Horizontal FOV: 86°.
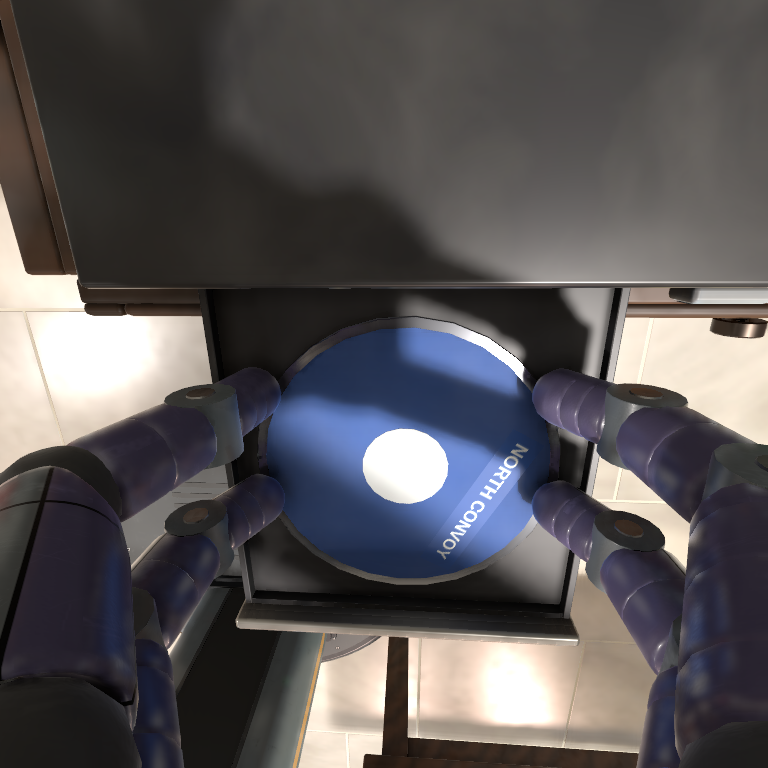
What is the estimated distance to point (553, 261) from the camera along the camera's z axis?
108 millimetres

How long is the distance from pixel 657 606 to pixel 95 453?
0.136 meters

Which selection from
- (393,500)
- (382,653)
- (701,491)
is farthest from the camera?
(382,653)

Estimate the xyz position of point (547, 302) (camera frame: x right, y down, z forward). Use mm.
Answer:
(56, -28, 139)

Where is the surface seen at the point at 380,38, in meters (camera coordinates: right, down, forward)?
(-0.001, -0.080, 0.095)

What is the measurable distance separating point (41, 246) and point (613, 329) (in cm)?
22.7

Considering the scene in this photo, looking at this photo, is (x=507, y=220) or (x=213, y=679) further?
(x=213, y=679)

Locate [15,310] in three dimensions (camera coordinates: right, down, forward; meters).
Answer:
(-0.817, -0.163, 0.903)

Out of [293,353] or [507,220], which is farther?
[293,353]

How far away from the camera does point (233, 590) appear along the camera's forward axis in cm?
75.2

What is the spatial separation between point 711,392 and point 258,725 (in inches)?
39.99

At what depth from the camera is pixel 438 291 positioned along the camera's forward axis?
0.140 meters

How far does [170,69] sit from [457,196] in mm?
77

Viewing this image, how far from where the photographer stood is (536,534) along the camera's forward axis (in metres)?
0.169

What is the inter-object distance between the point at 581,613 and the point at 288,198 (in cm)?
129.3

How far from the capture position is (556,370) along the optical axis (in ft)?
0.448

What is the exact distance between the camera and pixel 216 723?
0.544 meters

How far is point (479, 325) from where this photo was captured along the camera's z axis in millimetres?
143

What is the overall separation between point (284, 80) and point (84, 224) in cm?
6.7

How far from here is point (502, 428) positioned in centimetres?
15.3

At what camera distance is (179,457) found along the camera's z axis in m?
0.100

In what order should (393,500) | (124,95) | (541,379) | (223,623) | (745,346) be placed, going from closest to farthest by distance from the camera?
(124,95)
(541,379)
(393,500)
(223,623)
(745,346)

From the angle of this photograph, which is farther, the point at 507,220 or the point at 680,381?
the point at 680,381
